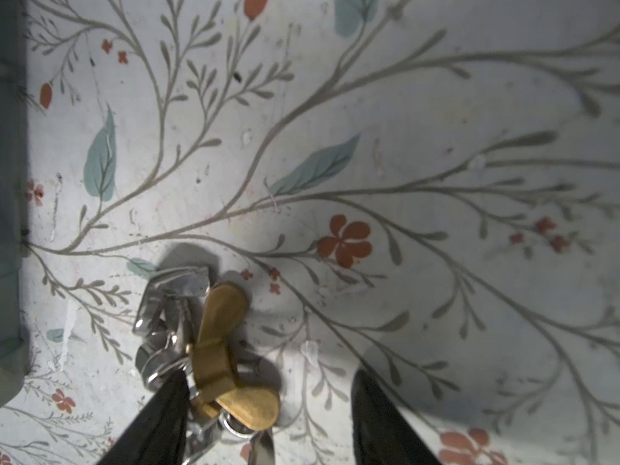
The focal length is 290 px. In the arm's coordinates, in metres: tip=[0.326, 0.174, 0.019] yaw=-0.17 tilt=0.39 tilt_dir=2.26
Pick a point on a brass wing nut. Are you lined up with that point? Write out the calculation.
Brass wing nut: pixel (221, 349)
Where the gripper would land: (275, 364)
Gap right in the image ≈ -0.015 m
Gap up in the image ≈ 0.011 m
Image right, in the arm's axes = (cos(yaw), sin(yaw)) = (cos(-0.17), sin(-0.17)) = (0.986, -0.169)
Image up, in the arm's axes = (-sin(yaw), cos(yaw)) = (0.169, 0.986)
Move = gap right * image right + gap up * image up = -0.015 * (0.986, -0.169) + 0.011 * (0.169, 0.986) = (-0.013, 0.013) m
Goal = tip + move = (0.326, 0.174) + (-0.013, 0.013) = (0.313, 0.187) m
Distance to move = sqrt((-0.013)^2 + 0.013^2) = 0.018 m
Lined up (within 0.02 m)? 0.018 < 0.02, so yes
